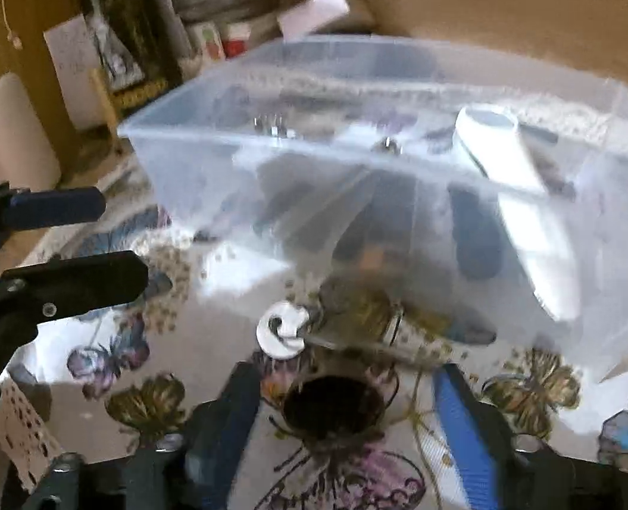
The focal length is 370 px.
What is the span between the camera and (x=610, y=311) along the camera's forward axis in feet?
0.303

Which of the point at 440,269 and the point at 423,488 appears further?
the point at 440,269

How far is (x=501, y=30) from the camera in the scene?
0.919 feet

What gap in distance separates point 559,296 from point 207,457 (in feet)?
0.379

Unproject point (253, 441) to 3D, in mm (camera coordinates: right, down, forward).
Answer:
(-24, 70, 125)

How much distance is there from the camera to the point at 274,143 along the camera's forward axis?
0.412ft

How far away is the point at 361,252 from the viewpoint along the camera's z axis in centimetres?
14.8

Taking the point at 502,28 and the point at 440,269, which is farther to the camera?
the point at 502,28

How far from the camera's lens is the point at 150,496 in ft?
0.177

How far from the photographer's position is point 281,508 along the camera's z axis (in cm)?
10.5

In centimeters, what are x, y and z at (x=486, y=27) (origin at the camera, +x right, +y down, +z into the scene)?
(16.4, -23.2, 28.5)

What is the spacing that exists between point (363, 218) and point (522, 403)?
0.308 ft

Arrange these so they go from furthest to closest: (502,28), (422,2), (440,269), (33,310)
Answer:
(422,2), (502,28), (440,269), (33,310)

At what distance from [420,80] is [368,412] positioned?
247 mm

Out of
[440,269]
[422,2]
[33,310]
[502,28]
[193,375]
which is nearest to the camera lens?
[33,310]

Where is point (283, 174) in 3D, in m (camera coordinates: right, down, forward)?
(-0.012, -0.030, 0.135)

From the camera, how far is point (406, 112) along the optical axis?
11.14 inches

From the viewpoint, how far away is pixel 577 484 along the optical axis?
0.171ft

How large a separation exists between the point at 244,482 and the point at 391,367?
0.072 meters

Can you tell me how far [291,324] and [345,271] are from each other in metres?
0.033

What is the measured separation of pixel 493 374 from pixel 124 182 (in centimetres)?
30.6

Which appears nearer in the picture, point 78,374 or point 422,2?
point 78,374

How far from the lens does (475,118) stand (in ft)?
0.645
